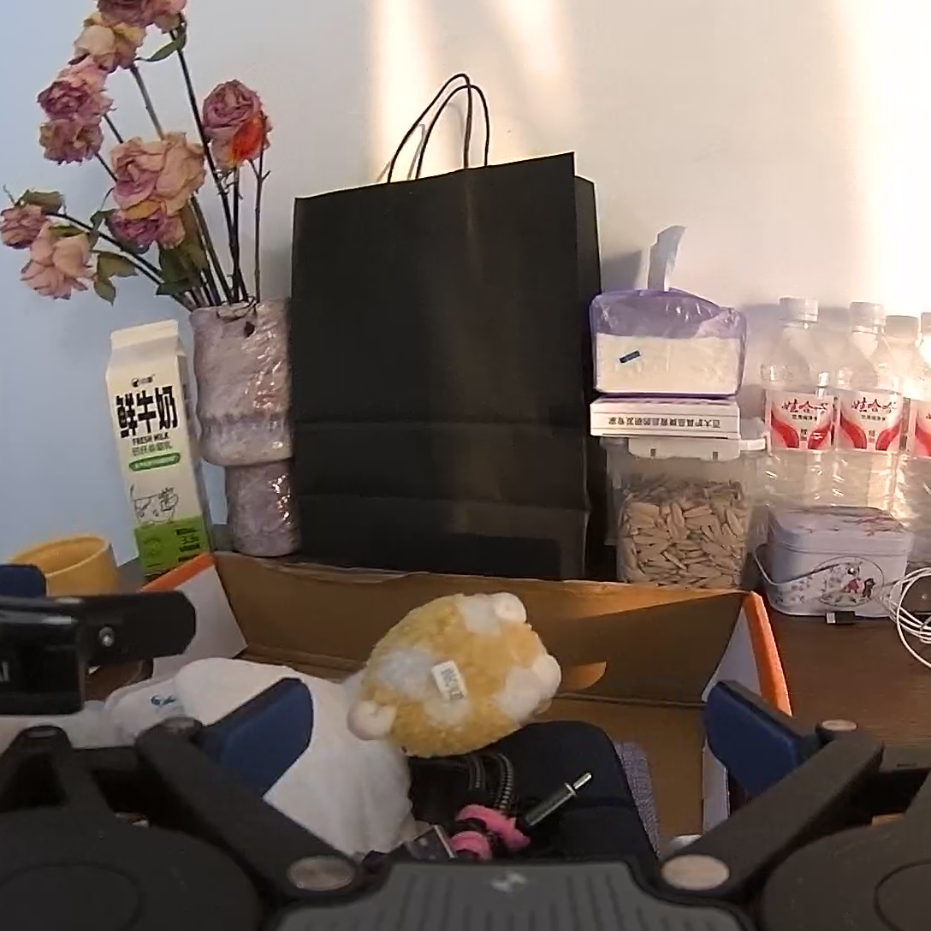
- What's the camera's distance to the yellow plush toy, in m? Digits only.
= 0.198
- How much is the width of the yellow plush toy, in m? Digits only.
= 0.051
